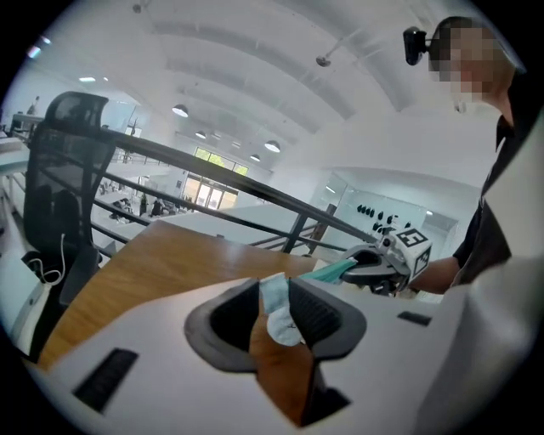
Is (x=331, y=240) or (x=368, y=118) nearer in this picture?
(x=368, y=118)

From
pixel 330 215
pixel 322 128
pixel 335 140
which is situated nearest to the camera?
pixel 330 215

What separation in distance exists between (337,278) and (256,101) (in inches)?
201.38

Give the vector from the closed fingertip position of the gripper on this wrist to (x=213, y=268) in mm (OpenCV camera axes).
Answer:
(-190, 113, 248)

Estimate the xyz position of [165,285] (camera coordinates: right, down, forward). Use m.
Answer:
(-0.252, 0.164, 0.225)

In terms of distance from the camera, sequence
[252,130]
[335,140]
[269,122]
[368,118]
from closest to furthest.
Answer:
[368,118], [335,140], [269,122], [252,130]

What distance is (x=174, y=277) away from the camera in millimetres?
259

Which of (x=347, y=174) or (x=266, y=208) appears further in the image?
(x=347, y=174)

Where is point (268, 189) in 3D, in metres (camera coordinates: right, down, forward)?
(-0.025, -0.141, 0.679)

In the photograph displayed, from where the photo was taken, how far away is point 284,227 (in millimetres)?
2558

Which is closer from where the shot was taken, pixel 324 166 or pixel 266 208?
pixel 266 208

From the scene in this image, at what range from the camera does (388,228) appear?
150.2 centimetres

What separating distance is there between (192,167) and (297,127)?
4876 mm

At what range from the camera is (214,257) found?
16.09 inches

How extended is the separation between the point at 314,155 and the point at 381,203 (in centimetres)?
262.7

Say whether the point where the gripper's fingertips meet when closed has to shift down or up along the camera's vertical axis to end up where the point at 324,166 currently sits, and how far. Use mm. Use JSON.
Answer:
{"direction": "up", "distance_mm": 1414}

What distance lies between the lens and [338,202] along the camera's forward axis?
4344 mm

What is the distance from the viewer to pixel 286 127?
14.570ft

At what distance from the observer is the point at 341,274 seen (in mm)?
195

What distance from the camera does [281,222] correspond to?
2518mm

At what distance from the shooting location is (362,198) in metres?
3.902

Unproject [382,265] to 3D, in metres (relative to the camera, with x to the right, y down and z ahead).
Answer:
(0.203, 0.093, 0.184)

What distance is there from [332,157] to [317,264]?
3376 millimetres

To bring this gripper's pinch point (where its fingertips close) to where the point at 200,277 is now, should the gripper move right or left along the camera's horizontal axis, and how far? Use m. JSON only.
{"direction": "left", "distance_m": 0.207}

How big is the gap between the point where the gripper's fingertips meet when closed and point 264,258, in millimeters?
460

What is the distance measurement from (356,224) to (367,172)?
2172mm

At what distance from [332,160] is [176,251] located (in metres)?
3.640
